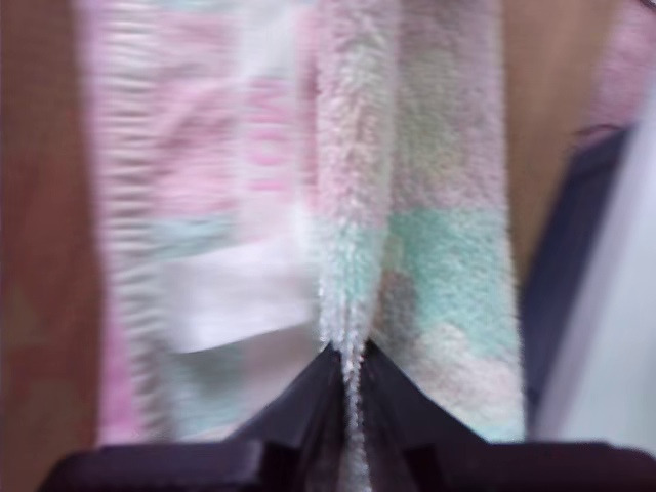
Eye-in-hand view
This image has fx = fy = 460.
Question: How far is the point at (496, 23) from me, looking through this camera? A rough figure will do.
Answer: Approximately 7 in.

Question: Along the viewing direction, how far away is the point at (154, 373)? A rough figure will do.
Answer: Approximately 6 in.

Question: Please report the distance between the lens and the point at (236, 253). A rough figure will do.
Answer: Looks like 6 in.

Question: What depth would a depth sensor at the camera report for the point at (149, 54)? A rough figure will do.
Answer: Around 6 in.

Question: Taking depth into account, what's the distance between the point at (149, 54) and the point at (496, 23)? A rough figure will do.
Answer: Looks like 5 in.

